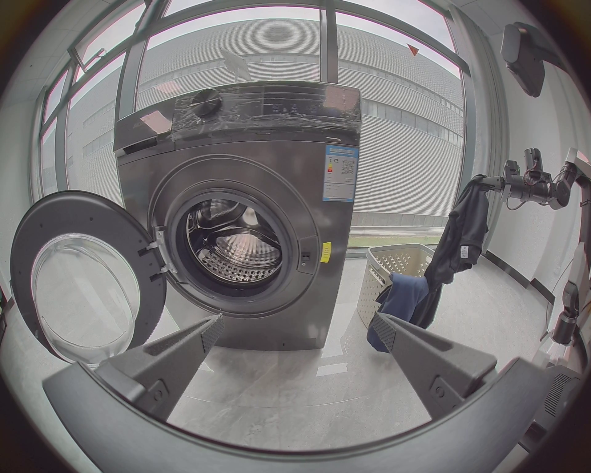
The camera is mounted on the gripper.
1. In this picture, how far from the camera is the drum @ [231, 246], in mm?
679 mm
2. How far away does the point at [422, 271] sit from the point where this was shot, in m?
0.688 m
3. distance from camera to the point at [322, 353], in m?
0.561 m
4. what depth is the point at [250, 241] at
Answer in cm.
67.8 cm
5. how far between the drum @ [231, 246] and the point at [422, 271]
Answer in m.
0.956 m
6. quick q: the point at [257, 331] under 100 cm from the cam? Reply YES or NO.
YES
